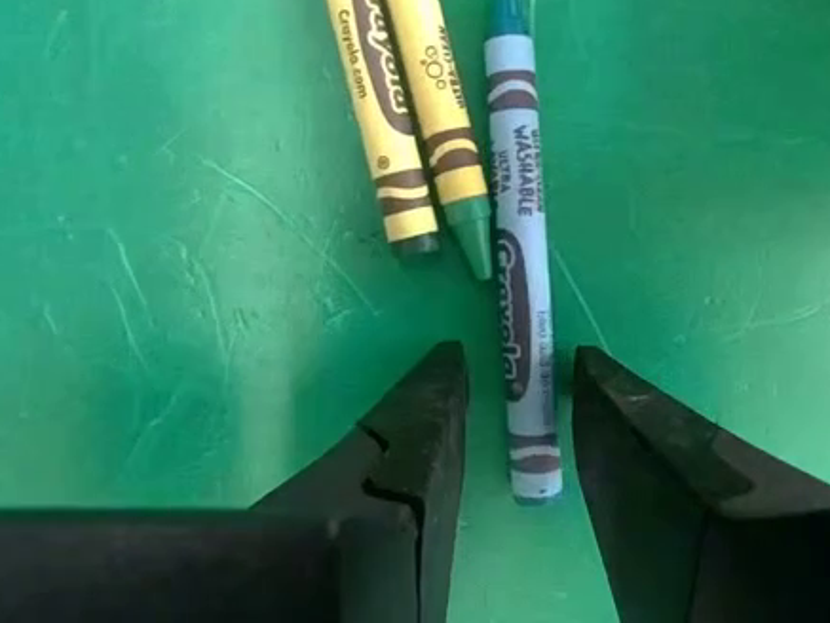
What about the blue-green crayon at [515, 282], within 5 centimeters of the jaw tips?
Yes
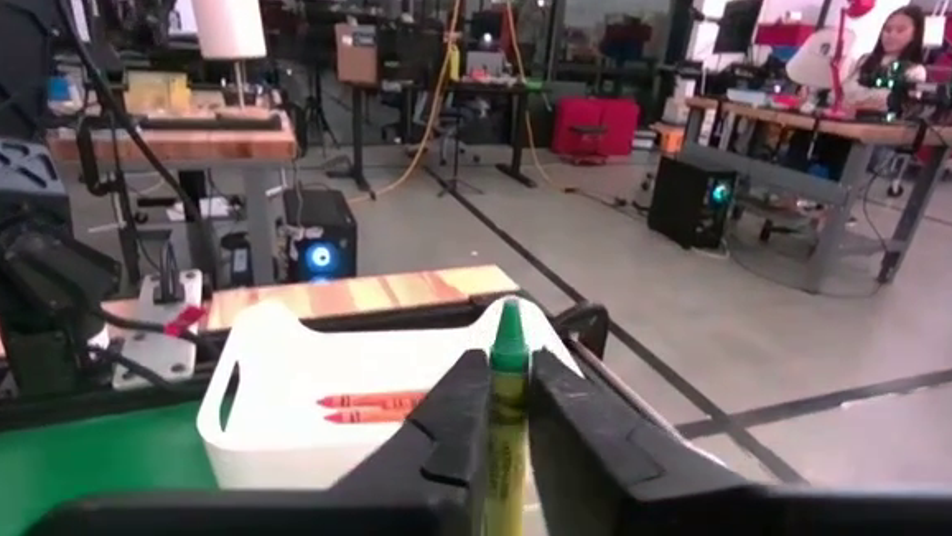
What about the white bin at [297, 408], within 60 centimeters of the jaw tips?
Yes
